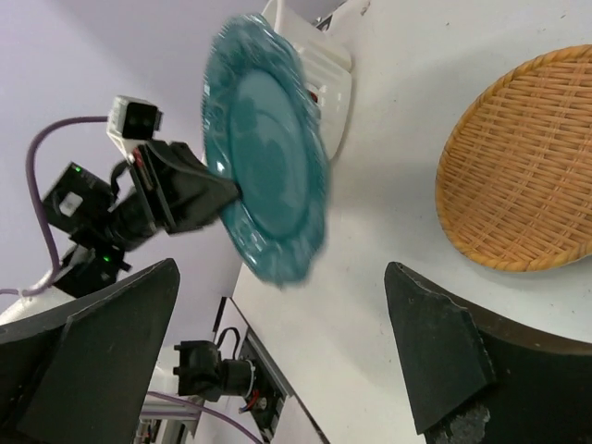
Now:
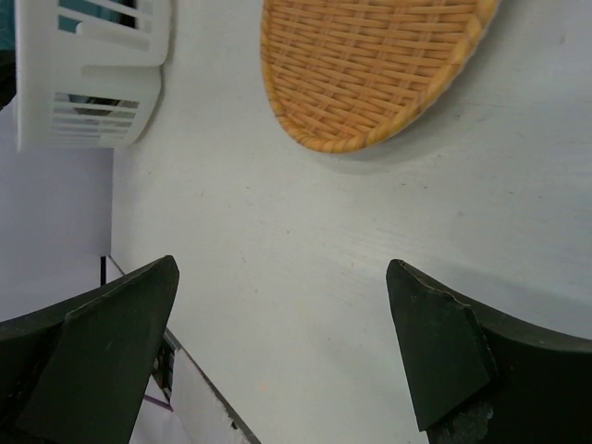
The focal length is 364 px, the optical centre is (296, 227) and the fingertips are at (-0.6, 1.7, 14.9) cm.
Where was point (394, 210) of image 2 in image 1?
[541, 323]
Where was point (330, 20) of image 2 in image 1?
[501, 170]
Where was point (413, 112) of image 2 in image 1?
[573, 256]
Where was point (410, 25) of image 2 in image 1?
[573, 192]
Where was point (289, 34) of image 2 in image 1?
[462, 171]
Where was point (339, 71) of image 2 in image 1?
[505, 209]
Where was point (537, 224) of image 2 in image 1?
out of view
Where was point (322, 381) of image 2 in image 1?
out of view
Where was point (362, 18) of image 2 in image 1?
[530, 175]
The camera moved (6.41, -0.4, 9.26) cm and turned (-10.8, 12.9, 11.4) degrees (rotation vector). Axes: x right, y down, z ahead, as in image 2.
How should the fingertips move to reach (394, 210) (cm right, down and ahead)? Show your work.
Match in image 1: (541, 323)
Lens distortion: too large to triangulate
Depth by eye ≈ 20.6 cm
Right of the camera = (x - centre x) × depth / focal length = (394 - 296) × 20.6 / 364 = 5.5 cm
Down from the camera = (y - centre y) × depth / focal length = (210 - 227) × 20.6 / 364 = -1.0 cm
From the fingertips = (right, down, depth) - fingertips = (5.5, -1.0, 20.6) - (-0.6, 1.7, 14.9) = (6.1, -2.7, 5.7) cm
Between the fingers? no
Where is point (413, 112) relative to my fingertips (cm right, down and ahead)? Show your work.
Match in image 1: (573, 256)
Lens distortion: too large to triangulate
Depth by eye ≈ 16.9 cm
Right of the camera = (x - centre x) × depth / focal length = (413 - 296) × 16.9 / 364 = 5.4 cm
Down from the camera = (y - centre y) × depth / focal length = (112 - 227) × 16.9 / 364 = -5.3 cm
From the fingertips = (right, down, depth) - fingertips = (5.4, -5.3, 16.9) - (-0.6, 1.7, 14.9) = (6.0, -7.0, 2.0) cm
Between the fingers? no
